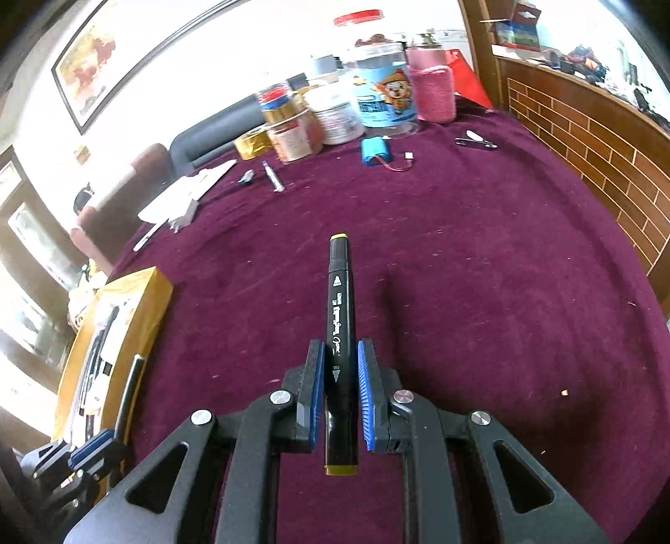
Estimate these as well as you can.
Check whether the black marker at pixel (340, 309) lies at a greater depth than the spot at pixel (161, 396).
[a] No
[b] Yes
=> a
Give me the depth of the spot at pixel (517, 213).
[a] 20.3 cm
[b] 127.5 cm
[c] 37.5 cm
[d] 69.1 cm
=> a
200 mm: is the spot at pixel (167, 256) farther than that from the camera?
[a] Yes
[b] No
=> a
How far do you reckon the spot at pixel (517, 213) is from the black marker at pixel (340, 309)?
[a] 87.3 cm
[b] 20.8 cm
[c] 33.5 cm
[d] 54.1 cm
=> b
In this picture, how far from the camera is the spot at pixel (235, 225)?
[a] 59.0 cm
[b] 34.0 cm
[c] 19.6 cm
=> b
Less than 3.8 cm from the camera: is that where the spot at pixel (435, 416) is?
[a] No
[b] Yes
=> a
